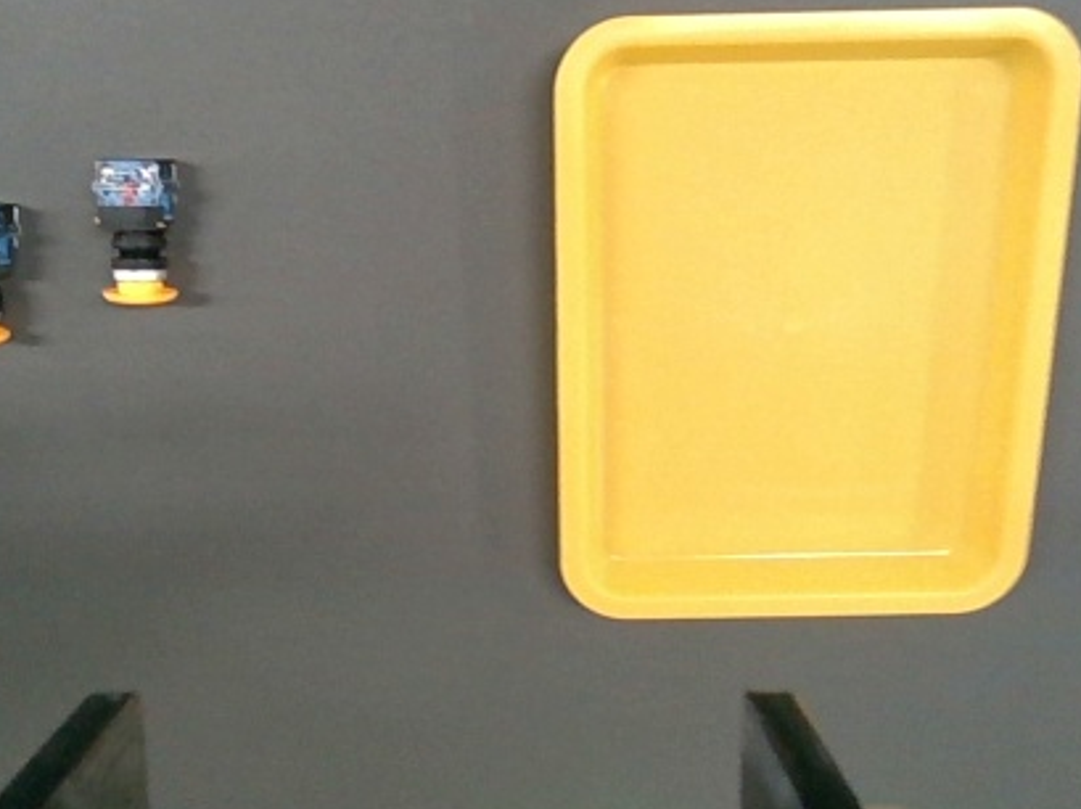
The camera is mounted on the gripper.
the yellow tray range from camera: 55.5 cm.
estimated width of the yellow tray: 26.4 cm.
